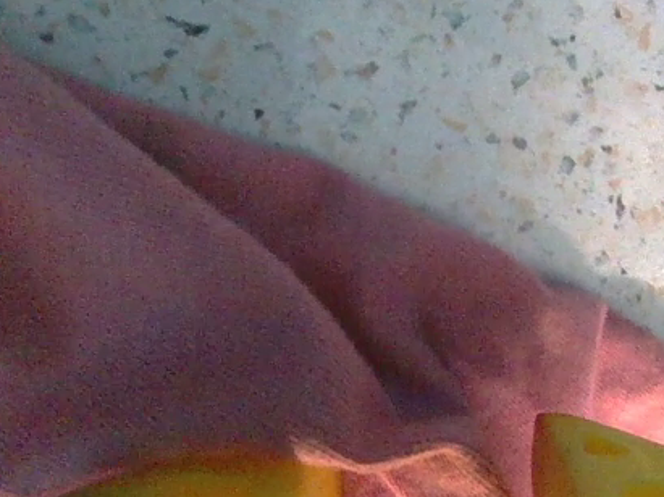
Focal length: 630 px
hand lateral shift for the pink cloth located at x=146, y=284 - left: 3.5 centimetres
